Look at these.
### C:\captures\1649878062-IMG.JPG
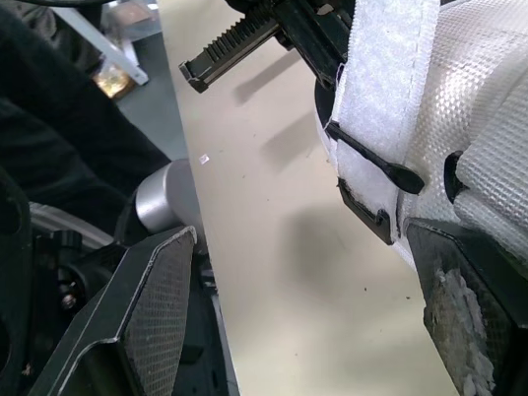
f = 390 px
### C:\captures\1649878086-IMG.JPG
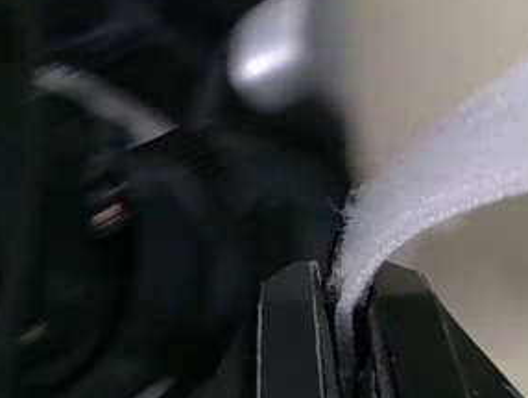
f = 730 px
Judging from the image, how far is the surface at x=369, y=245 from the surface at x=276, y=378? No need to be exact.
1 in.
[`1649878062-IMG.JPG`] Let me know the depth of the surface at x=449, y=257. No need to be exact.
3 in.
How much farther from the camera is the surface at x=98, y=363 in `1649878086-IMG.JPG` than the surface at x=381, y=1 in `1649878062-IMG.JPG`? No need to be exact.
4 in.
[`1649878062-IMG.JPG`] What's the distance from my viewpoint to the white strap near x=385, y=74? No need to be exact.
3 in.
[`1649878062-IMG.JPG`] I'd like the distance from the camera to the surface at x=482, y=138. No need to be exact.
3 in.
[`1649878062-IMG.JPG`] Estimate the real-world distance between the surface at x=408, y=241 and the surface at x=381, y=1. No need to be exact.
2 in.
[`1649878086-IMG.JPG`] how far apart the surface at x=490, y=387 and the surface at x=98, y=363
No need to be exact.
5 in.
